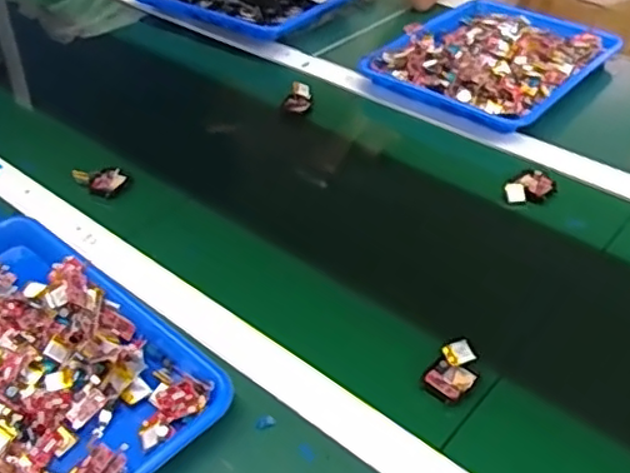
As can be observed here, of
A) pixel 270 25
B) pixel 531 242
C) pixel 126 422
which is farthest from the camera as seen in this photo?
pixel 531 242

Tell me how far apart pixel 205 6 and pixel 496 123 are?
18.85 inches

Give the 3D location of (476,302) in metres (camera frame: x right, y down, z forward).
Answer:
(0.316, 0.128, 1.408)

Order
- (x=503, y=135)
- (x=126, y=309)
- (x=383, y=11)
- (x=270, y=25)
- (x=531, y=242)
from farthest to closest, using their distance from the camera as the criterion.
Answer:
(x=531, y=242)
(x=383, y=11)
(x=270, y=25)
(x=503, y=135)
(x=126, y=309)

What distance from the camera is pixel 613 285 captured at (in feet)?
4.111

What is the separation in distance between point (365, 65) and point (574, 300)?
644mm

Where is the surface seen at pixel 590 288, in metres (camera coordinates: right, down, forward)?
(0.485, 0.091, 1.276)

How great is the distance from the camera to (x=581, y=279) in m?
1.285

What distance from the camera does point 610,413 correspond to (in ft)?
4.115

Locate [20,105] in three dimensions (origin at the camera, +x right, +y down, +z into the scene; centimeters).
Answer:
(-64.2, -28.5, 152.2)

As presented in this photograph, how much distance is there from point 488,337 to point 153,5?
0.871 metres

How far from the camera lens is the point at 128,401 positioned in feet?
1.817

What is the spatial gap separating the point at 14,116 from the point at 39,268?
0.945m

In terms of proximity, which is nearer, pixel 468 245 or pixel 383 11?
pixel 383 11

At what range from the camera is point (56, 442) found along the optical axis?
51.8 centimetres

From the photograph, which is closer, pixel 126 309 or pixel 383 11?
pixel 126 309

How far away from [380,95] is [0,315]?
543 mm

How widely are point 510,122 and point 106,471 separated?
60.3 centimetres

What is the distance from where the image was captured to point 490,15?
1.048 m

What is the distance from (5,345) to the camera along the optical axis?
21.69 inches

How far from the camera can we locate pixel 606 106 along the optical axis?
3.208ft

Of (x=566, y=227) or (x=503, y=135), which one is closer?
(x=566, y=227)

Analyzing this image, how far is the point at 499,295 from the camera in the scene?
1.382 m
